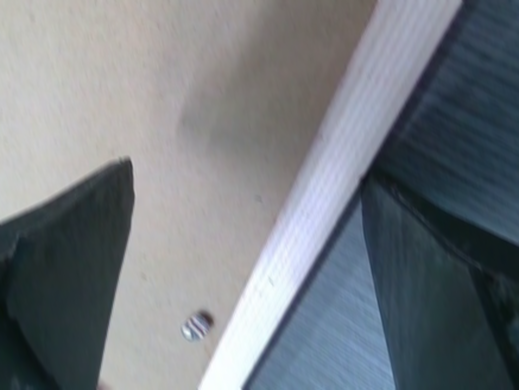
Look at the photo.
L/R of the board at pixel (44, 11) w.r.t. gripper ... left
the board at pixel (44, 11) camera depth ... 7 inches
